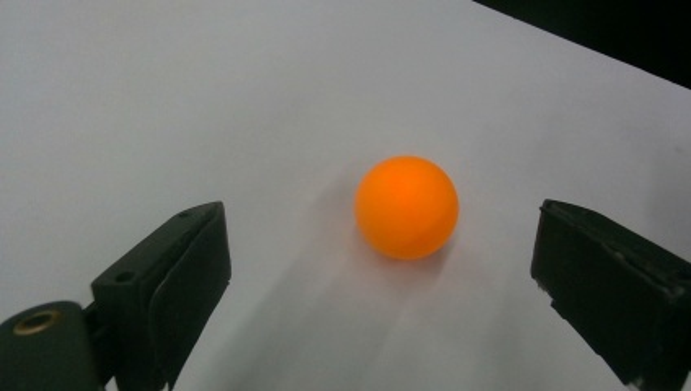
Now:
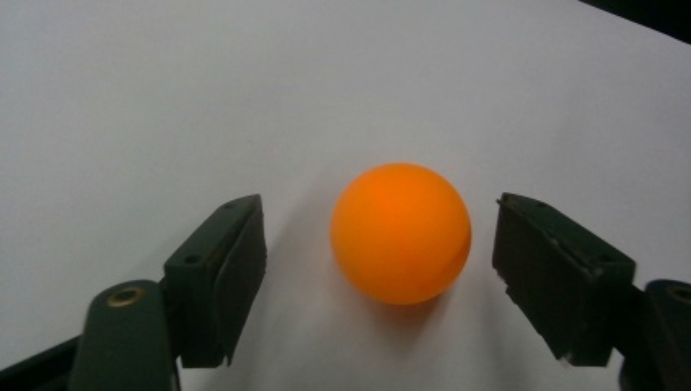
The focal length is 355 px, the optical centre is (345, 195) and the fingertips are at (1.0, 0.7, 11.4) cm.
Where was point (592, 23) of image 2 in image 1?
[575, 57]
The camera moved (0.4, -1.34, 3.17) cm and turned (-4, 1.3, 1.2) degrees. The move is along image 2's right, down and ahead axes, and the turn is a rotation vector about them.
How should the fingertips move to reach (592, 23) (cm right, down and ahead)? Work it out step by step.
Match in image 1: (575, 57)
Lens distortion: small
Corrected for the turn = (575, 57) rotated by (4, -1.3, -1.2) degrees = (567, 25)
Parallax in x = 567 − 592 = -25 px
Pixels from centre = 567 − 345 = 222 px
Depth = (focal length × move right − pixels from centre × move ahead) / parallax = (355 × 0.4 − 222 × 3.17) / (-25) = (142 − 703.74) / (-25) = -561.74 / (-25) = 22.5 cm
Right of the camera ≈ 15.8 cm
Down from the camera ≈ -11.1 cm
Offset = (right, down, depth) − fingertips = (15.8, -11.1, 22.5) − (1.0, 0.7, 11.4) = (14.8, -11.8, 11.1) cm
Would closing now pinch that exact spot? no
